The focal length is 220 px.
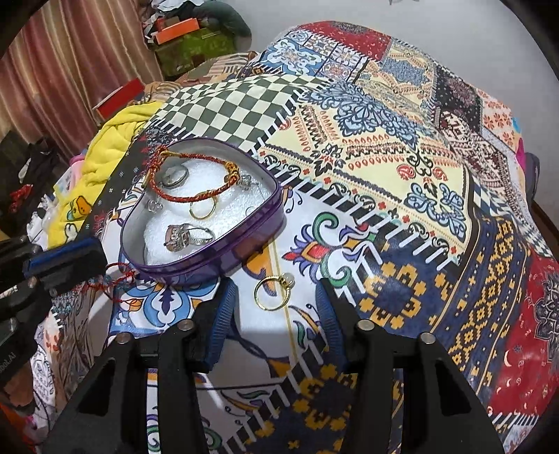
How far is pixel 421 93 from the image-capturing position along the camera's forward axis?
310mm

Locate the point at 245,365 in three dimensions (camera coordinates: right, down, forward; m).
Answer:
(-0.015, 0.073, 0.100)

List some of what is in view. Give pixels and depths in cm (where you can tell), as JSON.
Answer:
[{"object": "silver band", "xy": [173, 176]}, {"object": "heart-shaped purple tin", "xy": [224, 255], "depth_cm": 11.2}, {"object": "large silver stone ring", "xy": [182, 238]}, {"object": "plain gold ring", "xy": [203, 210]}, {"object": "patterned bedspread", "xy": [402, 196], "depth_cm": 11.9}, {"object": "red-and-gold cord bracelet", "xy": [189, 199]}]

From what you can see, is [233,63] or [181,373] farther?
[233,63]

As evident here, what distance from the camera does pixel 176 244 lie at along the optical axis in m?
0.112

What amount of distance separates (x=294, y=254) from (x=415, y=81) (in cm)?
50.7

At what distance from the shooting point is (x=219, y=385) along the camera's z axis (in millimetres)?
94

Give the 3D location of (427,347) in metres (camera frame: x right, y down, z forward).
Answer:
(0.059, 0.044, 0.057)

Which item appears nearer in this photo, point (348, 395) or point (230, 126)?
point (348, 395)

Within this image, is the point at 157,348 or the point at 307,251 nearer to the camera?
the point at 157,348

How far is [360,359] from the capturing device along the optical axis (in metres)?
0.062

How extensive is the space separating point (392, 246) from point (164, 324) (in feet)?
0.481

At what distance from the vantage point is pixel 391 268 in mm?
115

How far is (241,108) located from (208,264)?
0.153 metres

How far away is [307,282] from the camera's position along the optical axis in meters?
0.123

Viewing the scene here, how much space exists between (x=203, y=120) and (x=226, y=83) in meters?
0.108

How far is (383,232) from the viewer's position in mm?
120

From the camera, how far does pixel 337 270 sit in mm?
124
